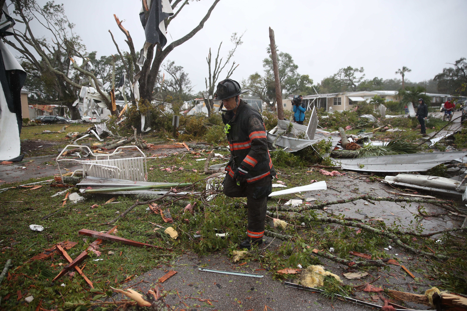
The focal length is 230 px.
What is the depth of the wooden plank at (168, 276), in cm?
223.0
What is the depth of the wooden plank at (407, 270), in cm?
228.9
